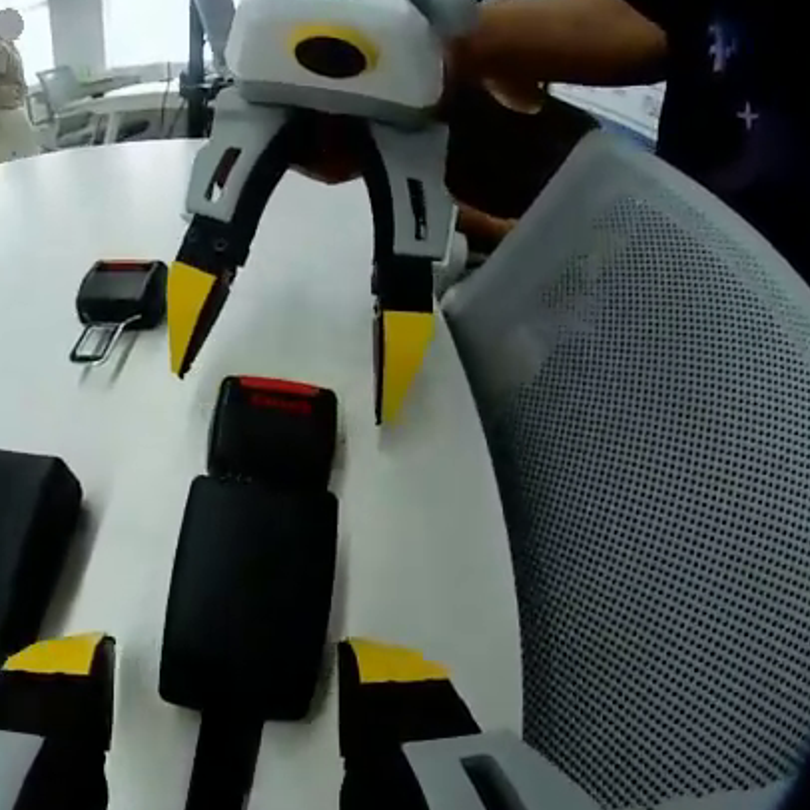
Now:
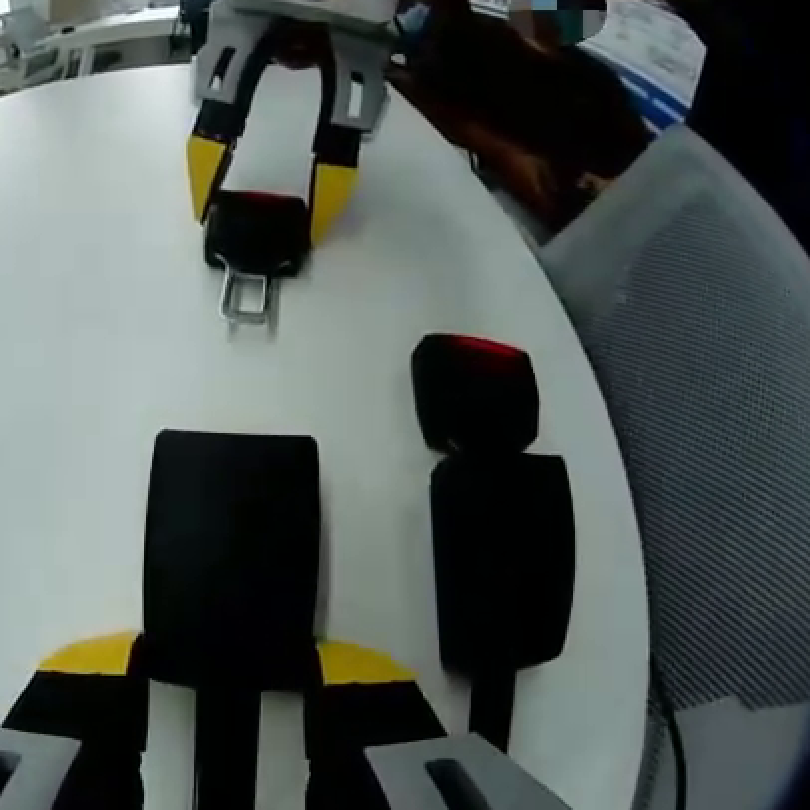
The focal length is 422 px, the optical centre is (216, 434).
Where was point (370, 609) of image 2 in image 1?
[107, 632]
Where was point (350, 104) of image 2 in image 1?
moved
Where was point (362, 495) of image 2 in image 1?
[128, 533]
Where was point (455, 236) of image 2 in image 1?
[341, 301]
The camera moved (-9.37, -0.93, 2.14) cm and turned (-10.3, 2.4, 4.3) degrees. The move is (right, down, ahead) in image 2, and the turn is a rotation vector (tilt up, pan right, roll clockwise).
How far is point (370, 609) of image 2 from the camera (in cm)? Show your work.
Match in image 1: (107, 632)
Lens distortion: too large to triangulate
Estimated depth ~ 12.8 cm
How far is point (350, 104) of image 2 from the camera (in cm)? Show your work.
Match in image 1: it moved, so can't triangulate
Estimated depth ~ 15.9 cm
